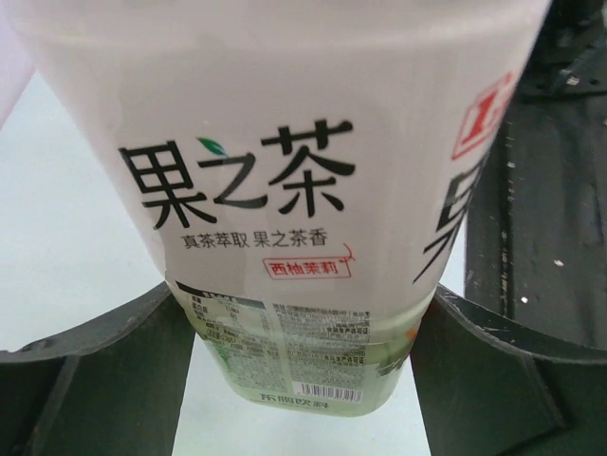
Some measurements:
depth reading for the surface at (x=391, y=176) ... 6.1 cm
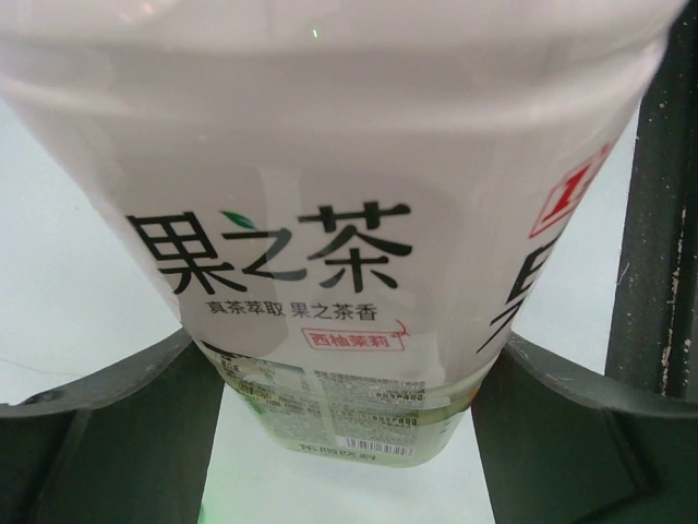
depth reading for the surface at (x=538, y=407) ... 8.9 cm
